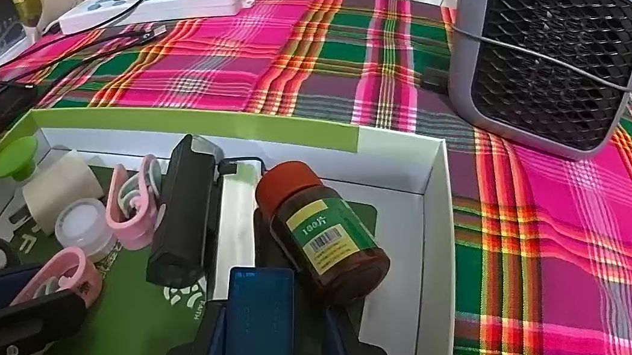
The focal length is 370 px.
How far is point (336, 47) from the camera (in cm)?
27.5
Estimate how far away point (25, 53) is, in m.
0.384
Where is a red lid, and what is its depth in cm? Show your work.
Position in the image: (286, 179)
Opposite edges: (257, 202), (309, 168)
Size in the image = √((309 − 257)² + (202 − 168)²) = 62 px
True size ≈ 2.4 cm
Distance from the camera = focal length × true size ÷ size in the image = 370 × 2.4 ÷ 62 = 14.3 cm
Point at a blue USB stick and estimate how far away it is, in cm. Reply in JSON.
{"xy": [259, 328], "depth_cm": 11.2}
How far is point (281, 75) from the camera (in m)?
0.244
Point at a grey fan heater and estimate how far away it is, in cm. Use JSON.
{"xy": [550, 29], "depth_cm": 12.8}
